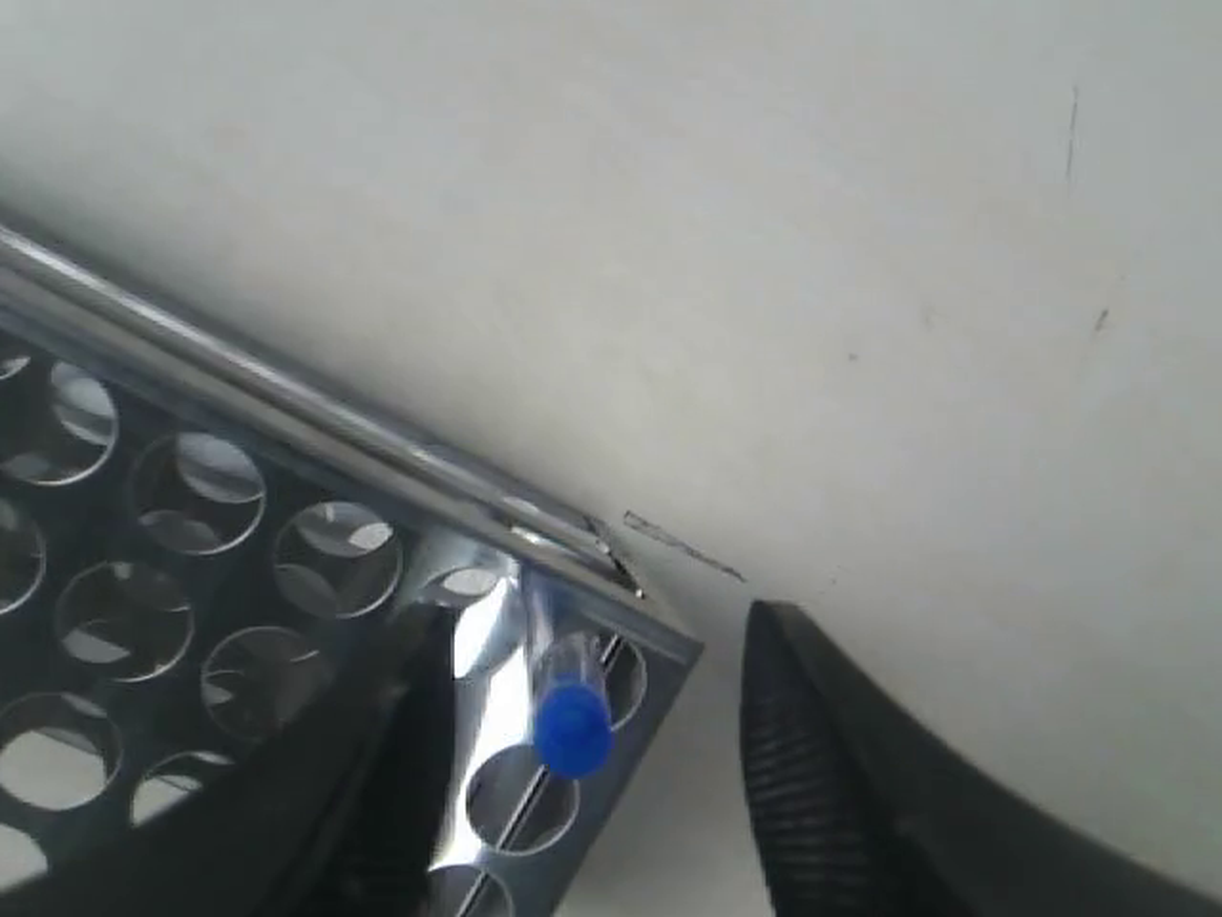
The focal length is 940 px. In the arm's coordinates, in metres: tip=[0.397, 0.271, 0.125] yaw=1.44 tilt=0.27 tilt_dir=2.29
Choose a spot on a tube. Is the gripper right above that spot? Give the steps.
Tube: at (568, 711)
Going straight down, the gripper lands at: (543, 535)
Offset right in the picture ≈ -0.001 m
Offset up in the picture ≈ -0.018 m
Picture right, in the arm's axes = (cos(yaw), sin(yaw)) = (cos(1.44), sin(1.44)) = (0.130, 0.991)
Picture up, in the arm's axes = (-sin(yaw), cos(yaw)) = (-0.991, 0.130)
Move = offset right × picture right + offset up × picture up = -0.001 × (0.130, 0.991) + (-0.018) × (-0.991, 0.130) = (0.018, -0.003) m
Target = tip + move = (0.397, 0.271) + (0.018, -0.003) = (0.415, 0.268) m
Length of the move = √(0.018² + (-0.003)²) = 0.018 m
Lined up (within 0.02 m)? 0.018 < 0.02, so yes
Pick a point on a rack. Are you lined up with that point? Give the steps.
Rack: at (231, 554)
Going straight down, the gripper lands at: (543, 535)
Offset right in the picture ≈ -0.054 m
Offset up in the picture ≈ 0.000 m
Picture right, in the arm's axes = (cos(yaw), sin(yaw)) = (cos(1.44), sin(1.44)) = (0.130, 0.991)
Picture up, in the arm's axes = (-sin(yaw), cos(yaw)) = (-0.991, 0.130)
Move = offset right × picture right + offset up × picture up = -0.054 × (0.130, 0.991) + 0.000 × (-0.991, 0.130) = (-0.007, -0.054) m
Target = tip + move = (0.397, 0.271) + (-0.007, -0.054) = (0.390, 0.217) m
Length of the move = √((-0.007)² + (-0.054)²) = 0.054 m
Lined up (within 0.02 m)? 0.054 ≥ 0.02, so no
